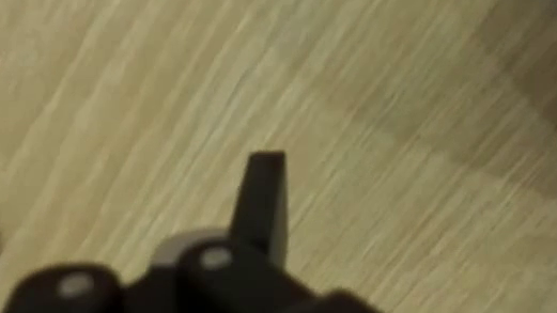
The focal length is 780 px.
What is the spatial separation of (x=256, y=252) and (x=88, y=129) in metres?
0.15

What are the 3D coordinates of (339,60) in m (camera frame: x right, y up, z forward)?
(0.018, 0.029, 0.232)

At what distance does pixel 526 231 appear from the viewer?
247 millimetres

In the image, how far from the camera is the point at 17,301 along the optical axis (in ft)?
0.36

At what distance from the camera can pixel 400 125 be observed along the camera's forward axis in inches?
9.39

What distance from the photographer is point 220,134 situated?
252mm

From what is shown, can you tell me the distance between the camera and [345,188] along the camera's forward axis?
253 mm

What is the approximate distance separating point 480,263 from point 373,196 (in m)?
0.04

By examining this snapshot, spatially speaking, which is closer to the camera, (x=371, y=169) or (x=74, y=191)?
(x=371, y=169)

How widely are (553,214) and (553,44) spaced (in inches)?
2.24

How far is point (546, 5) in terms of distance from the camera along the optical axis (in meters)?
0.21

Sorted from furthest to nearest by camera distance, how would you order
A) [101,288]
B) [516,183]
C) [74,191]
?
[74,191] > [516,183] > [101,288]

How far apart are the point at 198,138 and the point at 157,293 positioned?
0.14 metres

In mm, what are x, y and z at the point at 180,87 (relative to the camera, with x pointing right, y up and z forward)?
(-30, 22, 247)

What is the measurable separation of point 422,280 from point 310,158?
0.190ft

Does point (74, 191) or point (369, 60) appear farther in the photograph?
point (74, 191)

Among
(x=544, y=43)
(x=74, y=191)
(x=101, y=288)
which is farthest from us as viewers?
(x=74, y=191)

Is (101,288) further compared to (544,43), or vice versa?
(544,43)

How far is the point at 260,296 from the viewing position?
4.25 inches

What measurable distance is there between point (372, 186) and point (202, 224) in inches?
2.38

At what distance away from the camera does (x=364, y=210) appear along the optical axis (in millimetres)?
256

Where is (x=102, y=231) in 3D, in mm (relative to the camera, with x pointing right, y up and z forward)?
(-60, -25, 280)

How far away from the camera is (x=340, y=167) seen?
25.0 centimetres
